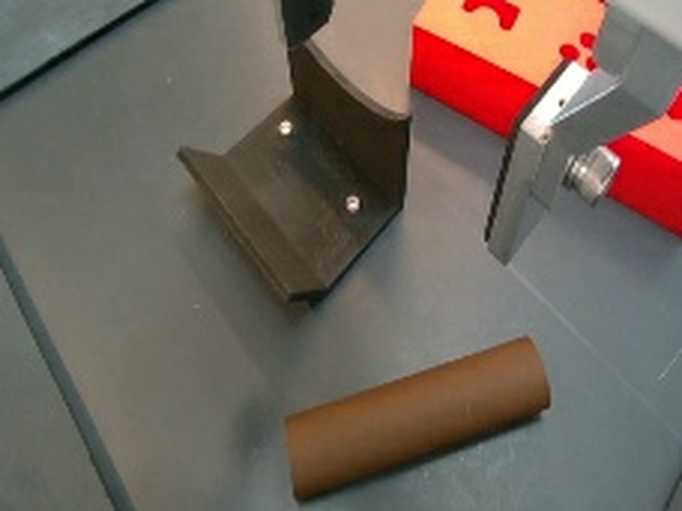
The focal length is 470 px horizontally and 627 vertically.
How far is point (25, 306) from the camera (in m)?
0.308
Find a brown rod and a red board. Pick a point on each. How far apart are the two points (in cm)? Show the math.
Brown rod: at (339, 443), depth ≈ 25.0 cm
Red board: at (498, 22), depth ≈ 35.9 cm
Gap in the image plane ≈ 23.2 cm
Depth gap = 35.9 − 25.0 = 10.9 cm
Total distance = √(gap in the image plane² + depth gap²) = √(23.2² + 10.9²) = 25.6 cm
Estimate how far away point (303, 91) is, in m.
0.368
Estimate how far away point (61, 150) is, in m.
0.364
